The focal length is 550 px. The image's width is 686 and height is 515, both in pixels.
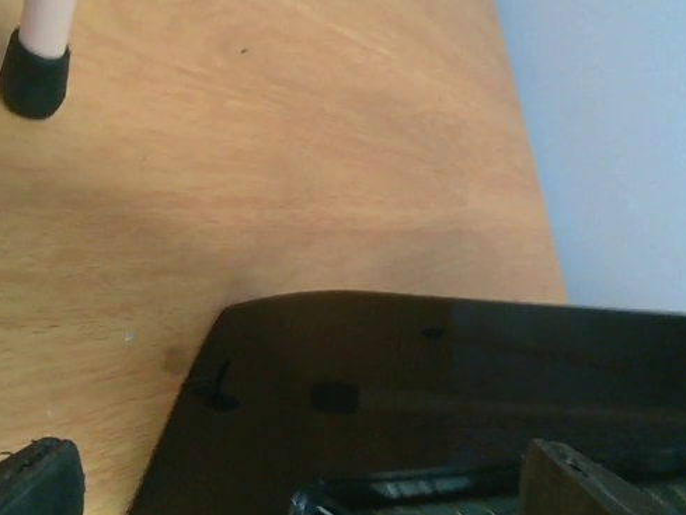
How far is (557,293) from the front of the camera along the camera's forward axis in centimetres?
69.6

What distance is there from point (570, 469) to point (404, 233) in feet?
1.027

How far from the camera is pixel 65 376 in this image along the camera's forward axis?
0.169m

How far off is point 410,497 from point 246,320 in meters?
0.099

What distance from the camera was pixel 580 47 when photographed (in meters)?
0.749

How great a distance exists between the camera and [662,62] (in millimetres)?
699

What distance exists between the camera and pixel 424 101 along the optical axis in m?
0.480

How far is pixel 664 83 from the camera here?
0.698 meters

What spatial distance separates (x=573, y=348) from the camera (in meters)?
0.162

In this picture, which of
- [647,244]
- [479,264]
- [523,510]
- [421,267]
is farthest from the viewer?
[647,244]

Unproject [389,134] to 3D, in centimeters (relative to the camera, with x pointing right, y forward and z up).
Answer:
(3.3, 40.8, 9.0)

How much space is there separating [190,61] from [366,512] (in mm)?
207

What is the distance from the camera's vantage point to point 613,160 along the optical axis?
725 mm

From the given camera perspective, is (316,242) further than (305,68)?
No

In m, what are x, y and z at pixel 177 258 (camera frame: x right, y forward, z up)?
(-0.067, 0.219, -0.001)

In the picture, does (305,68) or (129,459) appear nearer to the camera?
(129,459)

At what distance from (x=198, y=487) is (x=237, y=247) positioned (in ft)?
0.370

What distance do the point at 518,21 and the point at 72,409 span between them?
798 mm

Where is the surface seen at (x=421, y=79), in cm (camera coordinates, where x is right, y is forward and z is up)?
(6.7, 48.6, 15.4)

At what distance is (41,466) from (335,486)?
0.092 meters

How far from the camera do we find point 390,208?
383 millimetres

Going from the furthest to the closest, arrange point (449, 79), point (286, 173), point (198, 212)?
point (449, 79) → point (286, 173) → point (198, 212)

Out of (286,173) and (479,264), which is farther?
(479,264)
